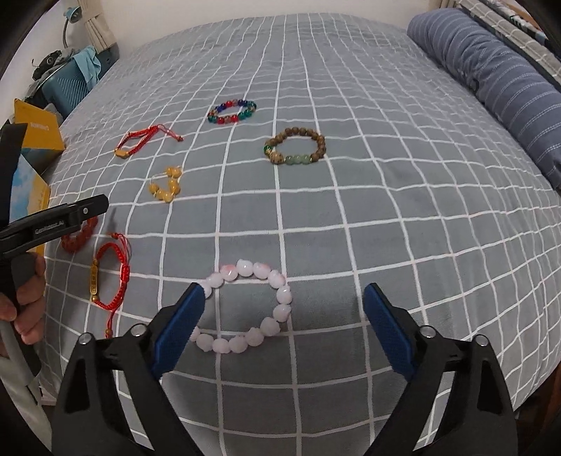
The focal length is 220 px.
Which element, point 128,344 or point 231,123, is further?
point 231,123

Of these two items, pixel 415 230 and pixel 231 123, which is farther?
pixel 231 123

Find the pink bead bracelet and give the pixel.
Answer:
[245,307]

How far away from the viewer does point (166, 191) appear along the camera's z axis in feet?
0.603

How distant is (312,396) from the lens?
0.343 ft

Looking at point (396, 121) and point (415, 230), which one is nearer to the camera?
point (415, 230)

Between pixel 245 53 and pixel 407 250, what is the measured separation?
615 mm

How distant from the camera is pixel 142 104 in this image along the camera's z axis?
327 millimetres

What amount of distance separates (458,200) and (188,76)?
57.2 cm

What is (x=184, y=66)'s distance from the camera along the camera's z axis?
0.443 metres

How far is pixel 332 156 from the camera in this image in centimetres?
19.9

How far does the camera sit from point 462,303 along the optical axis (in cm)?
12.6

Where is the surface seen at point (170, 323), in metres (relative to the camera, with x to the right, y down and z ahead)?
(-0.048, 0.039, 0.073)

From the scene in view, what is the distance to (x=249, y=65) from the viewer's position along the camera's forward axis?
1.250ft

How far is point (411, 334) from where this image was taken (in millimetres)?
67

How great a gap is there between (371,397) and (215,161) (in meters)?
0.242

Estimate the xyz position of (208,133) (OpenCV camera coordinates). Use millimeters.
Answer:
(-95, -115, 234)

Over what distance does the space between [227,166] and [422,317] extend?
0.213m
